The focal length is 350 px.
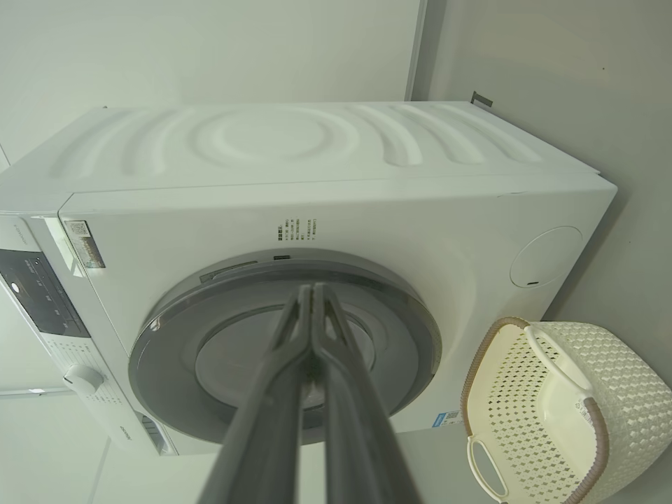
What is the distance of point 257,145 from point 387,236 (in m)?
0.207

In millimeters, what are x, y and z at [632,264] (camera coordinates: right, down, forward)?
(368, 15, 443)

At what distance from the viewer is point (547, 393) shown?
624 millimetres

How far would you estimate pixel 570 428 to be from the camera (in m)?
0.591

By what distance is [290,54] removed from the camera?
0.844 meters

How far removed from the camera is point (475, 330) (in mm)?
568

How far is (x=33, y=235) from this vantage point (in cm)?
35.0

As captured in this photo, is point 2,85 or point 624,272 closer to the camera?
point 624,272

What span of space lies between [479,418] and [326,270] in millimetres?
452

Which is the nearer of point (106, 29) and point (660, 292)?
point (660, 292)

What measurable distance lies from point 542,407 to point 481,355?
0.166m

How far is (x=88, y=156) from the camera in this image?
0.427m

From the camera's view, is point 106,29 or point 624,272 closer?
point 624,272

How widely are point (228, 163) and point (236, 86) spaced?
52.0 cm

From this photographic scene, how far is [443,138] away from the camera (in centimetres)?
49.0

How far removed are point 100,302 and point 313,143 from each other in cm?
34.3

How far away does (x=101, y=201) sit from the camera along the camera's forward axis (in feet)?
1.165

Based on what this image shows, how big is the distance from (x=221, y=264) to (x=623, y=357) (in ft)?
1.576

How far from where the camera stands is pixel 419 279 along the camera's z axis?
46.5 cm

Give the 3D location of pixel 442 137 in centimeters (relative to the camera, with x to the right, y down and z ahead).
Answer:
(14.9, -16.1, 49.5)

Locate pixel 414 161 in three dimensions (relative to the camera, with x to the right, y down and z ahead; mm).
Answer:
(97, -112, 433)
